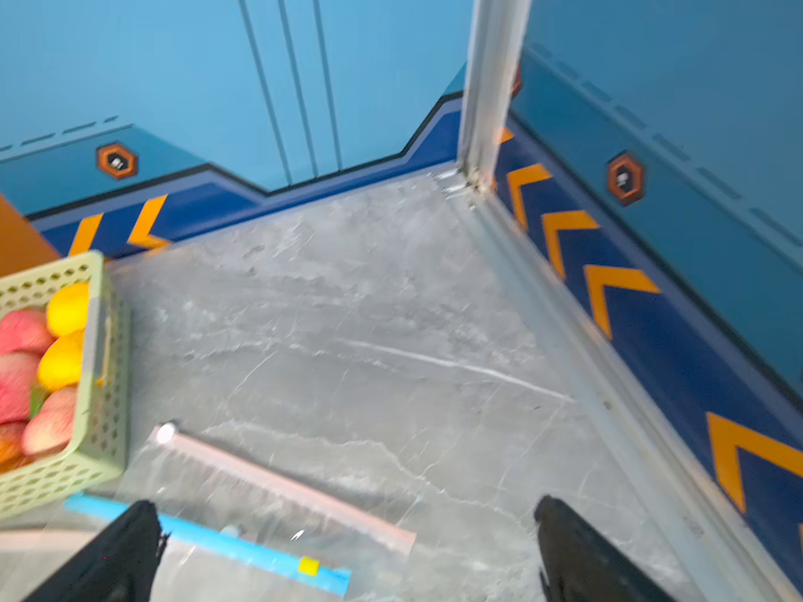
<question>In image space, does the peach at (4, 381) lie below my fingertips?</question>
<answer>No.</answer>
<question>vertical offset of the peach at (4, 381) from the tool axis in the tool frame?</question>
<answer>Down 133 mm.</answer>
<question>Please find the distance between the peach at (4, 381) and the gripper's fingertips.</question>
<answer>About 407 mm.</answer>
